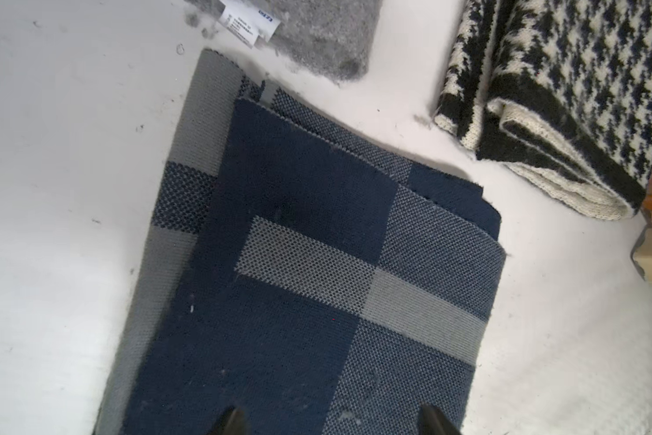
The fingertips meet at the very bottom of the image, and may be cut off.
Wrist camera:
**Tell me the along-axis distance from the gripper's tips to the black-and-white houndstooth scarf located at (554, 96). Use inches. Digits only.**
6.0

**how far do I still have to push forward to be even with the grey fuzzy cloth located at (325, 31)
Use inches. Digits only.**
4.8

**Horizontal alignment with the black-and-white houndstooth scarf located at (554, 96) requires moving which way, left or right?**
right

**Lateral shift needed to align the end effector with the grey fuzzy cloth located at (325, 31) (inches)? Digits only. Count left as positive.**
+0.2

